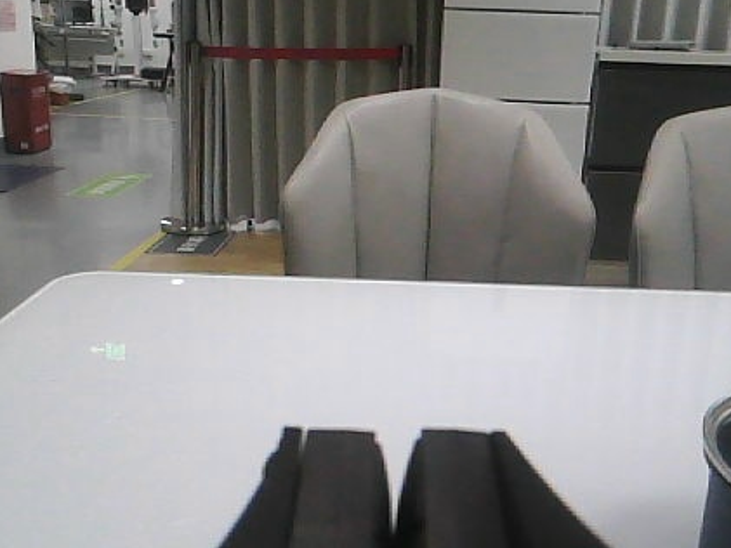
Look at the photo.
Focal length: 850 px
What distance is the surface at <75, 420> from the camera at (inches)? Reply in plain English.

Close to 22.7 inches.

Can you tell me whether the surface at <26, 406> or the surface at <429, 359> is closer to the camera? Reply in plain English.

The surface at <26, 406>, I think.

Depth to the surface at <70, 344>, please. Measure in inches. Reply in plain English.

Roughly 27.9 inches.

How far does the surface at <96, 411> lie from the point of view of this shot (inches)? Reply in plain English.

23.3 inches from the camera.

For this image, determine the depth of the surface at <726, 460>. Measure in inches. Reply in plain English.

14.5 inches or so.

